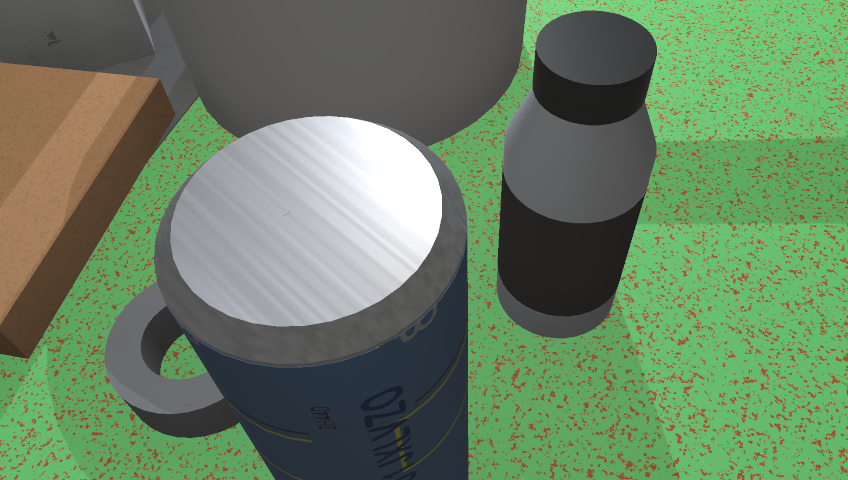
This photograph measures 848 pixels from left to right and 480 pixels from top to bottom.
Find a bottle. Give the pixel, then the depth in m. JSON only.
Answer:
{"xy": [575, 173], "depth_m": 0.189}

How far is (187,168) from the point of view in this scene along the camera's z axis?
313 millimetres

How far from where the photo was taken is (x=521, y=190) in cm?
20.4

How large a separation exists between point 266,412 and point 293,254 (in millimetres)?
30

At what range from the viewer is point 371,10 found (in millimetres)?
249

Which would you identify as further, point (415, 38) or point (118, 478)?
point (415, 38)

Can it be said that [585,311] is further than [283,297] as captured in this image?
Yes

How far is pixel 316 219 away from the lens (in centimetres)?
11.7

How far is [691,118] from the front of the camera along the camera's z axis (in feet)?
1.039

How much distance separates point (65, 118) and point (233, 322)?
0.240 m

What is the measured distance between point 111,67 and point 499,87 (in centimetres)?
19.6

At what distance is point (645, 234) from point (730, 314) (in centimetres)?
4.4

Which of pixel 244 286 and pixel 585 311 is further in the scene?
pixel 585 311

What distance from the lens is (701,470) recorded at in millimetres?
222

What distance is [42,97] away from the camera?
0.311m

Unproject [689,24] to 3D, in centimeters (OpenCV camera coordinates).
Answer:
(13.3, -10.8, 35.7)

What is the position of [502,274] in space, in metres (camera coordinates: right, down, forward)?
(0.027, 0.012, 0.247)

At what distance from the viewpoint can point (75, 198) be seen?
0.273 meters
